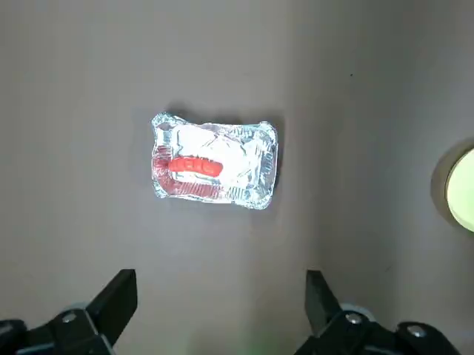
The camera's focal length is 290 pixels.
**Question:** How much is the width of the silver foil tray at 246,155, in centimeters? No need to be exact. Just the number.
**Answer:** 14

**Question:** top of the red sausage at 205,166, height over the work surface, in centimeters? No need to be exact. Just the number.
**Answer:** 2

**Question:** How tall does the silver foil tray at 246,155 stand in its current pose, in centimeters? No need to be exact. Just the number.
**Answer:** 5

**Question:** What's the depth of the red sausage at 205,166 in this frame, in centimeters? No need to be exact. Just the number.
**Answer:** 54

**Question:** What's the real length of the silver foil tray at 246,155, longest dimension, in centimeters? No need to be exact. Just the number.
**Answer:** 22

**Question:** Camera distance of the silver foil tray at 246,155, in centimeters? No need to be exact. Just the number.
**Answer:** 54

